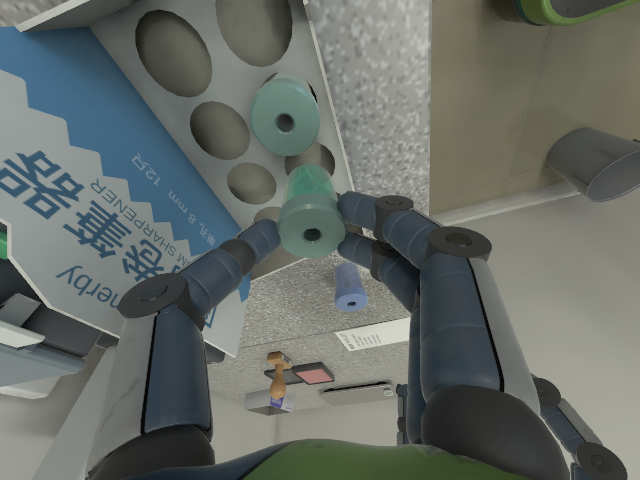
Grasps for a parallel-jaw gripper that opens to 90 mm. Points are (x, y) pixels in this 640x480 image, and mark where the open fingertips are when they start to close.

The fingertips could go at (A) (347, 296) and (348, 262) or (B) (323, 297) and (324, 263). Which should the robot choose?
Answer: A

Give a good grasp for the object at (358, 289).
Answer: [[324, 284], [372, 277]]

